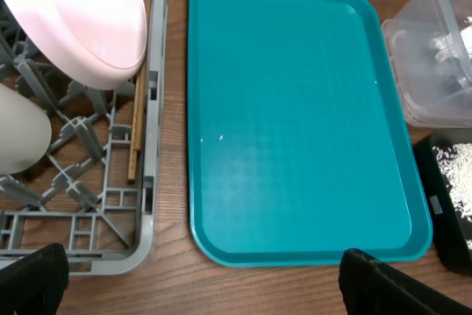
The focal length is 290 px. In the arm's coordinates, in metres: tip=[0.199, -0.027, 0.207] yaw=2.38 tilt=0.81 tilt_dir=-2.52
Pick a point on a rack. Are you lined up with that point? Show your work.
Rack: at (143, 237)
Going straight down, the gripper lands at: (163, 257)
Offset right in the image ≈ -0.021 m
Offset up in the image ≈ 0.015 m
Image right, in the arm's axes = (cos(yaw), sin(yaw)) = (cos(2.38), sin(2.38)) = (-0.724, 0.690)
Image up, in the arm's axes = (-sin(yaw), cos(yaw)) = (-0.690, -0.724)
Move = offset right · image right + offset up · image up = -0.021 · (-0.724, 0.690) + 0.015 · (-0.690, -0.724) = (0.005, -0.025) m
New position = tip + move = (0.199, -0.027) + (0.005, -0.025) = (0.204, -0.052) m
Length of the move = √(0.005² + (-0.025)²) = 0.025 m
Lined up (within 0.02 m)? 0.025 ≥ 0.02, so no
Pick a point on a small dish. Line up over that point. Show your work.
Small dish: at (103, 39)
Going straight down, the gripper lands at: (163, 257)
Offset right in the image ≈ -0.067 m
Offset up in the image ≈ 0.179 m
Image right, in the arm's axes = (cos(yaw), sin(yaw)) = (cos(2.38), sin(2.38)) = (-0.724, 0.690)
Image up, in the arm's axes = (-sin(yaw), cos(yaw)) = (-0.690, -0.724)
Move = offset right · image right + offset up · image up = -0.067 · (-0.724, 0.690) + 0.179 · (-0.690, -0.724) = (-0.075, -0.176) m
New position = tip + move = (0.199, -0.027) + (-0.075, -0.176) = (0.124, -0.203) m
Length of the move = √((-0.075)² + (-0.176)²) = 0.191 m
Lined up already (within 0.02 m)? 0.191 ≥ 0.02, so no
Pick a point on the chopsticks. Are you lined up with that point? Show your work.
Chopsticks: at (136, 114)
Going straight down, the gripper lands at: (163, 257)
Offset right in the image ≈ -0.040 m
Offset up in the image ≈ 0.150 m
Image right, in the arm's axes = (cos(yaw), sin(yaw)) = (cos(2.38), sin(2.38)) = (-0.724, 0.690)
Image up, in the arm's axes = (-sin(yaw), cos(yaw)) = (-0.690, -0.724)
Move = offset right · image right + offset up · image up = -0.040 · (-0.724, 0.690) + 0.150 · (-0.690, -0.724) = (-0.075, -0.136) m
New position = tip + move = (0.199, -0.027) + (-0.075, -0.136) = (0.124, -0.163) m
Length of the move = √((-0.075)² + (-0.136)²) = 0.155 m
Lined up (within 0.02 m)? 0.155 ≥ 0.02, so no
